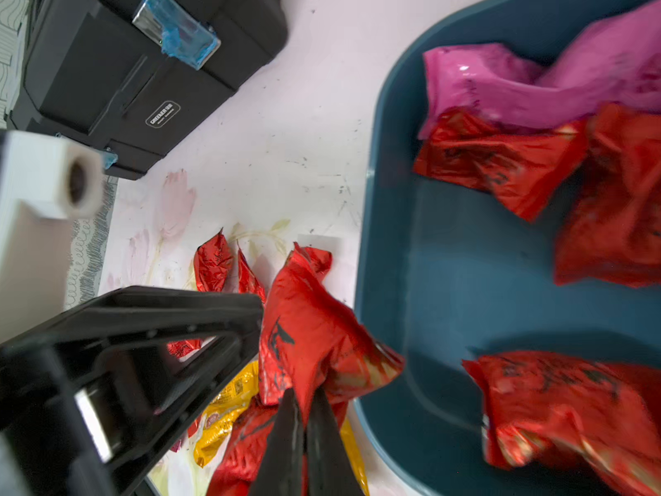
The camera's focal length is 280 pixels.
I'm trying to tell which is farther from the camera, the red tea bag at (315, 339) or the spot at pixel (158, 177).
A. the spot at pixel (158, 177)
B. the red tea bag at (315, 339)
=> A.
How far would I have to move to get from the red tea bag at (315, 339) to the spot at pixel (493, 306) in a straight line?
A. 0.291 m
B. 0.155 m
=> B.
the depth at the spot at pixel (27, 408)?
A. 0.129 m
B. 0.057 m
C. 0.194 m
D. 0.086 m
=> D.
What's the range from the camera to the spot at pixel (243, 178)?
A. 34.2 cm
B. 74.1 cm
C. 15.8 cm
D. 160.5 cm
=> A.
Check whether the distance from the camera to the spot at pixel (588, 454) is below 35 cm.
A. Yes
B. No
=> A.
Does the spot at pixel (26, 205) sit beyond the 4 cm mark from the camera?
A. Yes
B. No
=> A.
